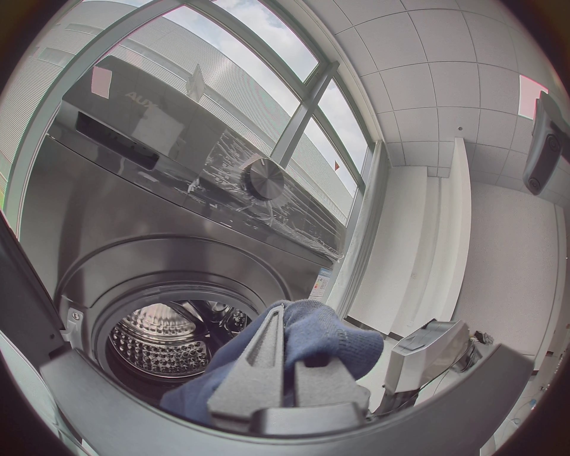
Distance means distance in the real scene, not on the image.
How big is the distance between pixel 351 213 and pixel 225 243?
218.1 cm

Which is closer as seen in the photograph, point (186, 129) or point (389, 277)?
point (186, 129)

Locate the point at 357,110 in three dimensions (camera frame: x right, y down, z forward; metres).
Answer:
(0.996, -1.601, 1.663)

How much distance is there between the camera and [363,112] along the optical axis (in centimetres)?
167.5

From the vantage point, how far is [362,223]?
6.152ft

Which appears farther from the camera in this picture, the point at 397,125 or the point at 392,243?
the point at 392,243

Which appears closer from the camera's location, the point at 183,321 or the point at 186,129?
the point at 186,129

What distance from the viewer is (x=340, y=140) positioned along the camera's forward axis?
1551 millimetres

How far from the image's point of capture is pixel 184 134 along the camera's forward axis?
135mm

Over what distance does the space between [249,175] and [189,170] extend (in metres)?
0.073

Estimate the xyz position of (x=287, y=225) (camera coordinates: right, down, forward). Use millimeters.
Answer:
(5, -4, 248)

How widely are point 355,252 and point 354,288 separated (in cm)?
61.3

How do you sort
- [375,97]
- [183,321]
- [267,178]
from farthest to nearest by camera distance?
[375,97] → [183,321] → [267,178]

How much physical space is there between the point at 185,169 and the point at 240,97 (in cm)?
113.2

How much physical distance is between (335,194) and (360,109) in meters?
1.305

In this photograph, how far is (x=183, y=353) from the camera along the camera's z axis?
369mm

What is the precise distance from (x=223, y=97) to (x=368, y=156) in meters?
2.221

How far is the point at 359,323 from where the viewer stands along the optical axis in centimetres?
196.0

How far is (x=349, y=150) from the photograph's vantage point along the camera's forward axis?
1782mm

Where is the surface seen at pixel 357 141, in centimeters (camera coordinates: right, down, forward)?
(105.4, -124.4, 190.0)

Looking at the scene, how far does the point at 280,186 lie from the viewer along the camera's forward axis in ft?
0.725

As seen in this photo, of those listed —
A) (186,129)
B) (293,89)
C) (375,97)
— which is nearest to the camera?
(186,129)

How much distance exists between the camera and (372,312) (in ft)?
6.388
